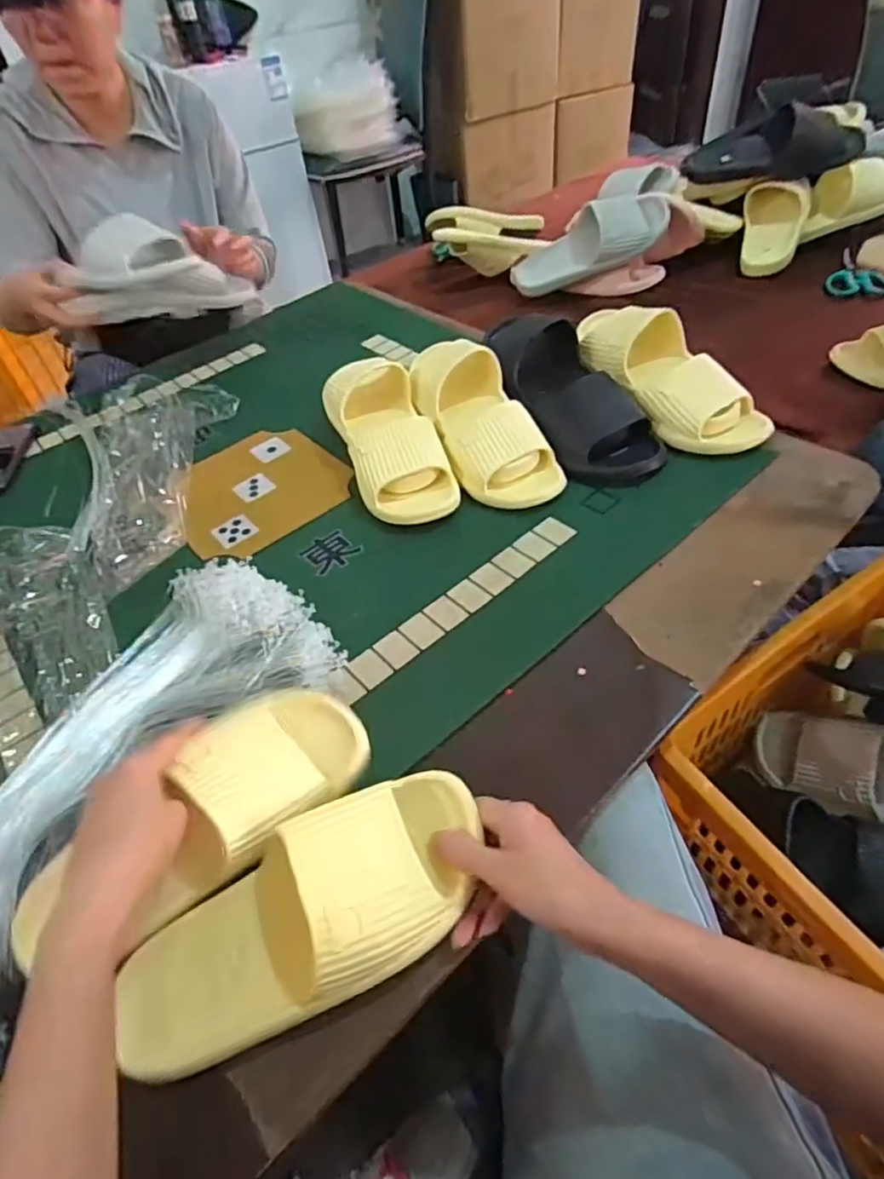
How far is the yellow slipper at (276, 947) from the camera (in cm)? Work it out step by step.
Edge pixels: (116, 1012), (482, 829)
True size parallel to the image plane ~ 25.1 cm
Size in the image = sqrt((482 - 116)**2 + (1012 - 829)**2) = 409 px
Focal length ~ 620 px
Distance from the camera = focal length * true size / size in the image = 620 * 25.1 / 409 = 38.0 cm
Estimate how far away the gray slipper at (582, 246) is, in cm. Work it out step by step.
Edge pixels: (509, 275), (670, 210)
True size parallel to the image plane ~ 28.2 cm
Size in the image = sqrt((670 - 509)**2 + (275 - 210)**2) = 174 px
Distance from the camera = focal length * true size / size in the image = 620 * 28.2 / 174 = 100.5 cm
